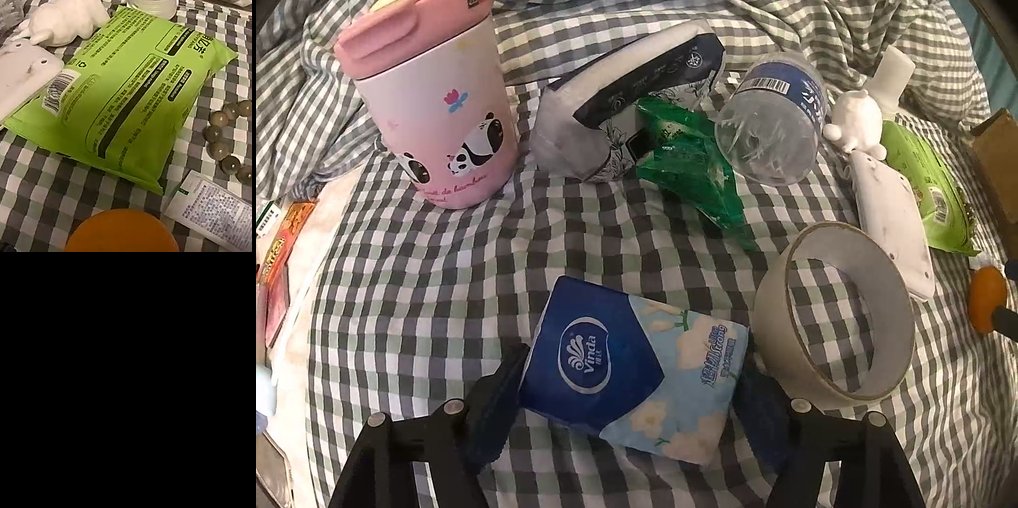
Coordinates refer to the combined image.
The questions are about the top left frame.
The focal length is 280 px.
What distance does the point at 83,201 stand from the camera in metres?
0.153

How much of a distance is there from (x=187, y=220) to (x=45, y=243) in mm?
80

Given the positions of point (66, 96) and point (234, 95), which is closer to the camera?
point (66, 96)

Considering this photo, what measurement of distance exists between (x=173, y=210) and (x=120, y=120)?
2.25 inches

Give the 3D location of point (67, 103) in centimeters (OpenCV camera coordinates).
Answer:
(-3.3, -1.3, 15.4)

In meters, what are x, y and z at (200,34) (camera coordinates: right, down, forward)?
(0.052, -0.066, 0.186)

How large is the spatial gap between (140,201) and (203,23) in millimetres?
176

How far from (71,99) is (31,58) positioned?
0.208 ft

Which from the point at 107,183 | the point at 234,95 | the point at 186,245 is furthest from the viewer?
the point at 234,95

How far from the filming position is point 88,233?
11.3 cm

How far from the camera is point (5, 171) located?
16.3cm

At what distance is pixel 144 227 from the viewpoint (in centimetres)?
11.3

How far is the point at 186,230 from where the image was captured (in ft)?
0.469

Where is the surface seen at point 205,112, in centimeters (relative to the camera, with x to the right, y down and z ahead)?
(5.4, -1.0, 18.7)

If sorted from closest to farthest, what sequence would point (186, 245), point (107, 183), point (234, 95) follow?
point (186, 245) → point (107, 183) → point (234, 95)

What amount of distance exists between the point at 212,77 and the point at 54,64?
117 mm

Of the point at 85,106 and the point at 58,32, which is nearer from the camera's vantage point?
the point at 85,106

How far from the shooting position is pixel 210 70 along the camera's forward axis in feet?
0.578

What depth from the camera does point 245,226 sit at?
137mm

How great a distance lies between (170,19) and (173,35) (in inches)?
2.48

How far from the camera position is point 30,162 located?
6.55 inches

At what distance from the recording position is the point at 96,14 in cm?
21.1

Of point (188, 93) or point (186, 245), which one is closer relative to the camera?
point (186, 245)
